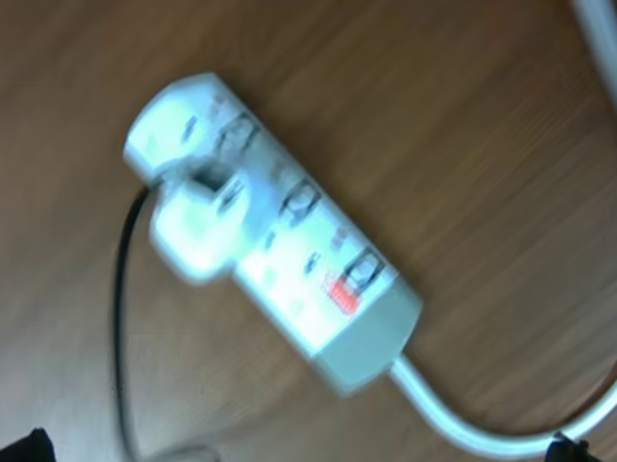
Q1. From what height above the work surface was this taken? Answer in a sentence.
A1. It's 311 millimeters up.

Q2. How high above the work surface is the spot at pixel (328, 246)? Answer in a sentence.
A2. It's 23 millimeters up.

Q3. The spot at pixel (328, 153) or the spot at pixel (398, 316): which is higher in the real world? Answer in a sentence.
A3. It's the spot at pixel (398, 316).

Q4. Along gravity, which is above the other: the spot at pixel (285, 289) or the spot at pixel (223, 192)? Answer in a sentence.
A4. It's the spot at pixel (223, 192).

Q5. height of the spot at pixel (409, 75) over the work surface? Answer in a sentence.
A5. It's 0 millimeters up.

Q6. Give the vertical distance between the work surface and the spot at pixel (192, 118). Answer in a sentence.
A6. Its height is 27 millimeters.

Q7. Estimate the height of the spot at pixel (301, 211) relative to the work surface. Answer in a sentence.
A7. It's 23 millimeters up.

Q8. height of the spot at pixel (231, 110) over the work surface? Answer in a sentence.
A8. Its height is 19 millimeters.

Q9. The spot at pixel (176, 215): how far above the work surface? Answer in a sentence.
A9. Its height is 59 millimeters.

